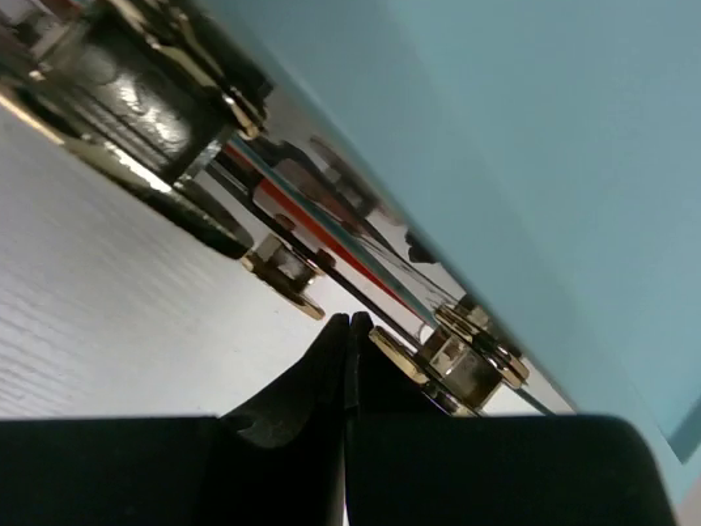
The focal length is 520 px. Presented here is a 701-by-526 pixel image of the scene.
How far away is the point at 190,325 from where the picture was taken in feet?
0.649

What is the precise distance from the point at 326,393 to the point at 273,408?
11 mm

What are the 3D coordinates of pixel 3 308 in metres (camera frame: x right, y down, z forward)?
(-0.107, 0.014, 0.162)

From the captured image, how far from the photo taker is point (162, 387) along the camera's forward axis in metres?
0.202

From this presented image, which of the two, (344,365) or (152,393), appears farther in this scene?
(152,393)

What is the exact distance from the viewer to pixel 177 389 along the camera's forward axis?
0.206m

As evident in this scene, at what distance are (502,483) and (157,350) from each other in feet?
0.603

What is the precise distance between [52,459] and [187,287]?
0.163 meters

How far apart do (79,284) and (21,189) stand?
0.035m

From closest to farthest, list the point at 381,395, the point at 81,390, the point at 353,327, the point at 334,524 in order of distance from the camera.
the point at 334,524 < the point at 381,395 < the point at 353,327 < the point at 81,390

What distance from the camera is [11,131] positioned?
145 mm

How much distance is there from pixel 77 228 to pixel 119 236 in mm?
12

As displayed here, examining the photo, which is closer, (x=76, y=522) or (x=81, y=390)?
(x=76, y=522)

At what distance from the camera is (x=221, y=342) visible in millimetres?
208

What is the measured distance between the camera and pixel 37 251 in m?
0.161

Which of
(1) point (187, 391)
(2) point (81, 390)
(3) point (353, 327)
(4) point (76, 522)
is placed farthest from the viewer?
(1) point (187, 391)

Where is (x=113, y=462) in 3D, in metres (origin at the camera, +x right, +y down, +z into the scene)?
(-0.015, 0.012, 0.033)

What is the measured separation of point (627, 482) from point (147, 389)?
0.644 ft

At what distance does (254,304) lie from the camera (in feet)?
0.684

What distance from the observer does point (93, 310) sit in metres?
0.177

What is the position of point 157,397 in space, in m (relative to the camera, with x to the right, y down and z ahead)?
(-0.075, 0.052, 0.203)

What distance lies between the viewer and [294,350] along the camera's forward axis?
0.751ft

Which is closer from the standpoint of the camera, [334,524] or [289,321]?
[334,524]
